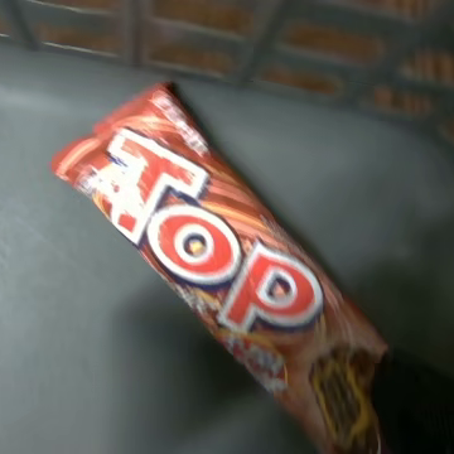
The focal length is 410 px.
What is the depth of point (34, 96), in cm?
14.9
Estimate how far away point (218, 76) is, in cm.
13.7
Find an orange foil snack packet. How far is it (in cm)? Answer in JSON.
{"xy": [157, 180], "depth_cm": 13.7}
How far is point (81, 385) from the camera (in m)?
0.149
